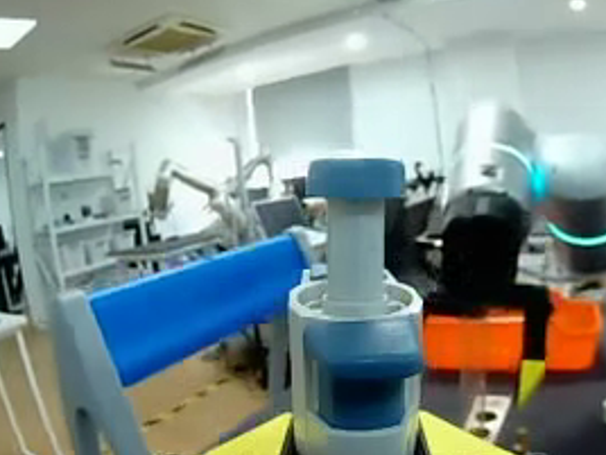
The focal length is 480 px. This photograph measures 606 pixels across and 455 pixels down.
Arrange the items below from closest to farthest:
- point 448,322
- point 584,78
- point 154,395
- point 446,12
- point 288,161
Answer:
1. point 448,322
2. point 154,395
3. point 446,12
4. point 584,78
5. point 288,161

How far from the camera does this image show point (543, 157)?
48.5cm

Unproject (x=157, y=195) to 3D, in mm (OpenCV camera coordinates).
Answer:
(-971, -211, 3090)

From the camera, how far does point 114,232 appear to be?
4943 millimetres

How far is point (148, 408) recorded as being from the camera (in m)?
2.406

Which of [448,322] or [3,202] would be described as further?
[3,202]

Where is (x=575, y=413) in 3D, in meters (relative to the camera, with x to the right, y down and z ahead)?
(0.339, 0.235, 0.503)

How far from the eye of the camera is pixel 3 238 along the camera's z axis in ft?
16.657

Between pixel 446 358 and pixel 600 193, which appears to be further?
pixel 446 358

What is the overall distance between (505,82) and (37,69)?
5.021 m

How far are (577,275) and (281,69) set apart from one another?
18.360 ft

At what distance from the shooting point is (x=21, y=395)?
2.648 m

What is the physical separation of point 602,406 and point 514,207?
31.9 cm

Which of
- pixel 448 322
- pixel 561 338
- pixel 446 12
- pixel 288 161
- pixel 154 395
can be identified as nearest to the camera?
pixel 561 338

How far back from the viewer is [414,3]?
381.9 centimetres

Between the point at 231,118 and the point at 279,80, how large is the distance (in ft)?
3.178

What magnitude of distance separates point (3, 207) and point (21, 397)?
126.47 inches

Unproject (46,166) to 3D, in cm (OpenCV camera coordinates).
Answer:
(-256.0, -60.8, 426.3)

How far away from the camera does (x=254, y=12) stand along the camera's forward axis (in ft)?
12.983

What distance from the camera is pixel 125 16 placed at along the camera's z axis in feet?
11.360

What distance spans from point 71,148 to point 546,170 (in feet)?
15.976

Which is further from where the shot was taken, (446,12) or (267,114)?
(267,114)

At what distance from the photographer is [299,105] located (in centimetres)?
630.3
